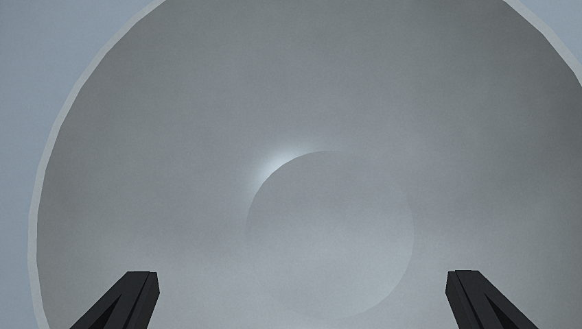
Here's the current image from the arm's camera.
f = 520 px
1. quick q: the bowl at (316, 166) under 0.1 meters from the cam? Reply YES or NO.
NO
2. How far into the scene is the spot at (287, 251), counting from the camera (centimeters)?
21.5 centimeters
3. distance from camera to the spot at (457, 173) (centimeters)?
20.1 centimeters
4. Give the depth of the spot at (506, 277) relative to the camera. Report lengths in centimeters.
17.7 centimeters
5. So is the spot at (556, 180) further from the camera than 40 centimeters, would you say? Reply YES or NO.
NO
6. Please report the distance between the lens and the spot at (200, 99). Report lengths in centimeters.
21.1 centimeters
